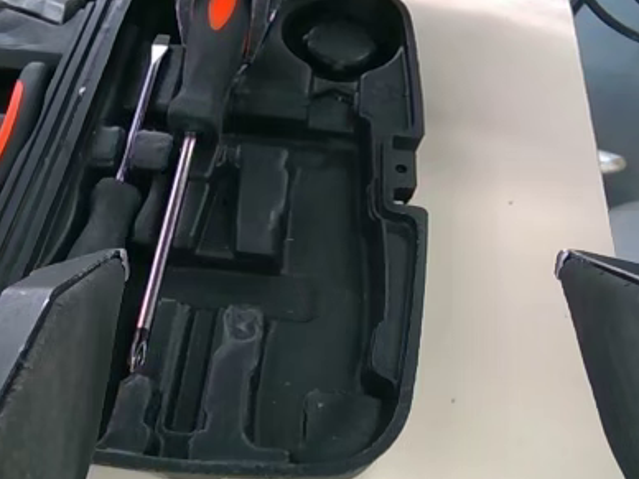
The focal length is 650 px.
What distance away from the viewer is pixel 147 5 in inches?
12.51

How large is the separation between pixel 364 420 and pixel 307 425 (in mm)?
19

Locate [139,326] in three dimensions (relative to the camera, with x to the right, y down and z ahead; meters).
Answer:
(-0.061, 0.030, 0.220)

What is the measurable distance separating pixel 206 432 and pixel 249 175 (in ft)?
0.338

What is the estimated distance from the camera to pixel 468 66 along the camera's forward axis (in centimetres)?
34.4

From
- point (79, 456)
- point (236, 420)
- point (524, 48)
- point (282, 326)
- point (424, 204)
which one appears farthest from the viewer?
point (524, 48)

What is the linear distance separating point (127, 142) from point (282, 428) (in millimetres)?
134

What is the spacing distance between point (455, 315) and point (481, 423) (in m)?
0.044

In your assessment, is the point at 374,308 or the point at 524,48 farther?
the point at 524,48

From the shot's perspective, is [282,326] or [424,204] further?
[424,204]

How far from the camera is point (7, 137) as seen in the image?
0.255 metres

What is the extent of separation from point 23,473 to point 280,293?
18.4cm

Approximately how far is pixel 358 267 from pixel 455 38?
168 mm

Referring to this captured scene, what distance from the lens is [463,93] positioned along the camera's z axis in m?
0.332

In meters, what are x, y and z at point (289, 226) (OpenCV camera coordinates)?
(-0.013, -0.005, 0.266)

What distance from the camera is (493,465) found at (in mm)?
228

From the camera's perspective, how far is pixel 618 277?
88 mm

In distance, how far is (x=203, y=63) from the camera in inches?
10.26

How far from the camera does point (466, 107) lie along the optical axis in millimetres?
326

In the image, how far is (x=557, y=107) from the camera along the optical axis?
331 millimetres

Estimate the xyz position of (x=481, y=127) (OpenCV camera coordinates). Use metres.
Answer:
(0.078, -0.054, 0.319)

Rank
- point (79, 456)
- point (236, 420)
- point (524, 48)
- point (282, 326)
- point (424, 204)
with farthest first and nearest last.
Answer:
point (524, 48) → point (424, 204) → point (282, 326) → point (236, 420) → point (79, 456)
